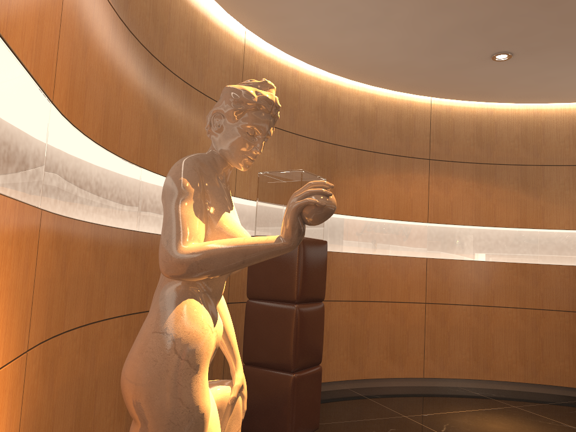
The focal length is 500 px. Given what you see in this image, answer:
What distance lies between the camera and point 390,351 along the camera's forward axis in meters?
5.52

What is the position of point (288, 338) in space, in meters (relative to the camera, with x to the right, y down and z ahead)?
(0.01, 0.88, 3.57)

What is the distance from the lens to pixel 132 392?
1.18 metres

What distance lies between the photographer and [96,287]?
2.63 metres

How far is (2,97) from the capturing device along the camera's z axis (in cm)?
137

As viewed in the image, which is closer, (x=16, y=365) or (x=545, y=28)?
(x=16, y=365)

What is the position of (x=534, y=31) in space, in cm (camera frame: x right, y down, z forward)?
(203, -152, 411)

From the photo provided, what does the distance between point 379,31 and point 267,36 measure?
991 mm

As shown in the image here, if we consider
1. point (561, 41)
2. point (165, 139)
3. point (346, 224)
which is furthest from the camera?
point (346, 224)

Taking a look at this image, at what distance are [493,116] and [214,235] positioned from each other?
5.48m

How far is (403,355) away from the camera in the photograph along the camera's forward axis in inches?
219

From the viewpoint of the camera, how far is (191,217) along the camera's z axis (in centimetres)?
124

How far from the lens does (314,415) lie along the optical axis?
3.76 meters

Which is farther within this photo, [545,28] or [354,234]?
[354,234]

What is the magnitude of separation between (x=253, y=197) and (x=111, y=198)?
1901 mm

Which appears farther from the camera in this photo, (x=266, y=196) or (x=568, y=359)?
(x=568, y=359)

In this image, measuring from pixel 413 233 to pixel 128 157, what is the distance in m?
3.69

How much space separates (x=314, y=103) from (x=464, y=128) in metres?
1.96

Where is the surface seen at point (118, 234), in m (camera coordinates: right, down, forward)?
(-0.98, 0.11, 2.88)

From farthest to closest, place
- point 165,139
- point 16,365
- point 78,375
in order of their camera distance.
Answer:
point 165,139, point 78,375, point 16,365

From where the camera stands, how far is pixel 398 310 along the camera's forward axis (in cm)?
559

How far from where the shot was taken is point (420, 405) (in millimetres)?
4842

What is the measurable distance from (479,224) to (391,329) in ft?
5.32
